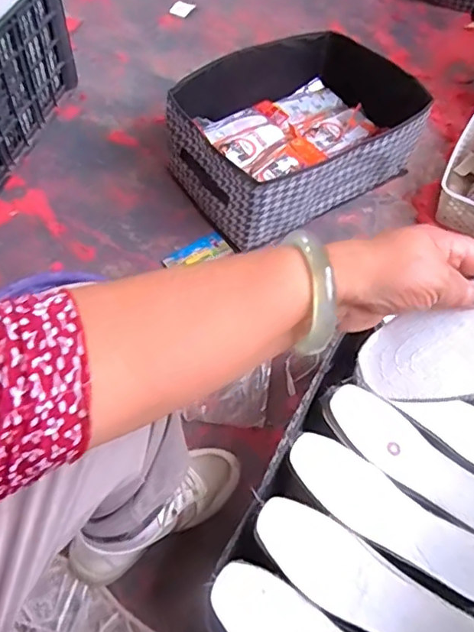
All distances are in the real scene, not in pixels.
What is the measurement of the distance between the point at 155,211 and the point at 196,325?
0.818m

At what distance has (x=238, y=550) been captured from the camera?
57.9cm

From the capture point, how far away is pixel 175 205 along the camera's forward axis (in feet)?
3.518

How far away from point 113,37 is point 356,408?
1.156 m

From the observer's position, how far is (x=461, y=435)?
0.663 m

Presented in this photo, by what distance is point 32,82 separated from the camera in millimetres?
1082

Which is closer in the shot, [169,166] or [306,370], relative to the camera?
[306,370]

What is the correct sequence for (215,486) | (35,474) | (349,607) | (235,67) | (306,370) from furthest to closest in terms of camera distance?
(235,67)
(306,370)
(215,486)
(349,607)
(35,474)

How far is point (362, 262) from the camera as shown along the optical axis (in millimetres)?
318

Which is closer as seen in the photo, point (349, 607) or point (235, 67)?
point (349, 607)

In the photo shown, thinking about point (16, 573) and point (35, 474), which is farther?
point (16, 573)

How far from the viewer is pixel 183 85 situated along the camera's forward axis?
0.985 metres

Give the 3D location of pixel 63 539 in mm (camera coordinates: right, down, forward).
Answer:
(-134, 169, 431)

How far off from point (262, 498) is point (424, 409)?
22.6cm

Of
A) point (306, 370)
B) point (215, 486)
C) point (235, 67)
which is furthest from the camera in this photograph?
point (235, 67)

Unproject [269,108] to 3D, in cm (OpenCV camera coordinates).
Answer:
(6.8, -44.9, 113.3)

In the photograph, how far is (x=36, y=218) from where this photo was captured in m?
1.043

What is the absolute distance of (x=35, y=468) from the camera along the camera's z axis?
297 millimetres

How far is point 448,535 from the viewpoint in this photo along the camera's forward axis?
60.7 cm

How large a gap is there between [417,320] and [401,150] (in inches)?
29.21

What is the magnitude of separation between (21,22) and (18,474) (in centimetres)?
97.6

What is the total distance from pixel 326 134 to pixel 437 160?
0.255 m

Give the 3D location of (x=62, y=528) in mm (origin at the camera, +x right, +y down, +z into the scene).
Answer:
(-130, 155, 413)
